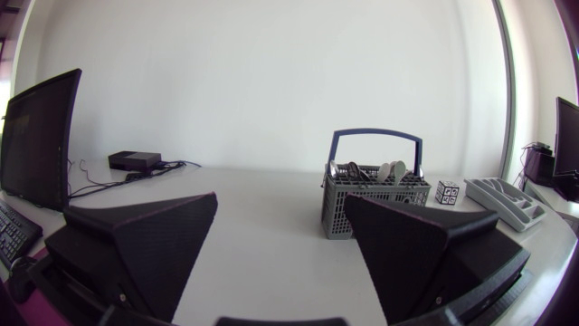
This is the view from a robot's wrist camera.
**Question:** Compared with pixel (277, 104), is pixel (438, 212) closer to the camera? Format: JSON
**Answer:** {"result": true}

**Question:** Camera distance of pixel (213, 300)? In cm, please. Format: JSON
**Answer:** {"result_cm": 21.2}

**Question:** Depth estimate for pixel (195, 284), please. In cm, please. Format: JSON
**Answer:** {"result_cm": 23.4}

